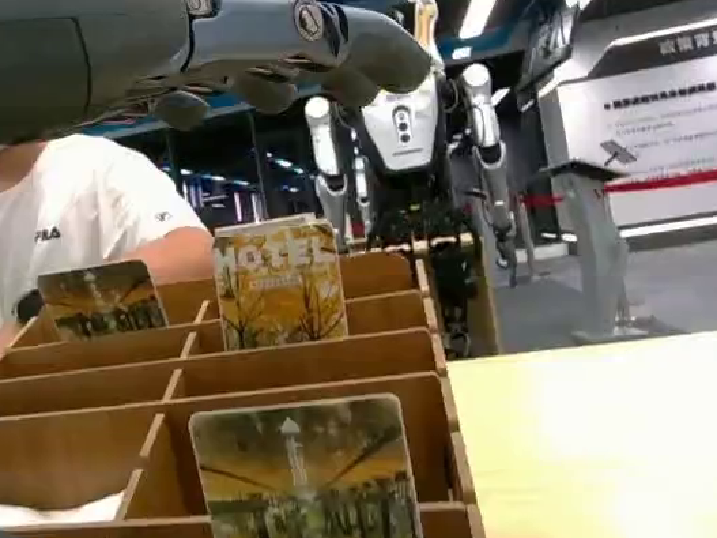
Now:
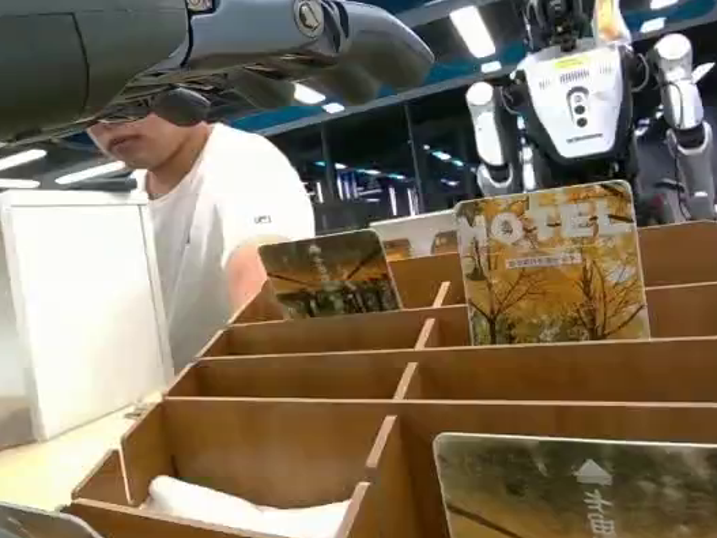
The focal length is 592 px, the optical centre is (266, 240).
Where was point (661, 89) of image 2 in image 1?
[468, 111]
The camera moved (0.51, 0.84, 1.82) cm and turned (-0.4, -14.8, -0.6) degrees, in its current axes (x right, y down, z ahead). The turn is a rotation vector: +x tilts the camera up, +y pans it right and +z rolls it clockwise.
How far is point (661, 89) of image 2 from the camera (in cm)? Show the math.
Same point in image 1: (468, 111)
Lens distortion: small
Without the rotation = (468, 111) rotated by (0.4, 14.8, 0.6) degrees = (662, 92)
Disparity in y = 92 - 89 = 3 px, too small to triangulate
Depth: about 182.7 cm
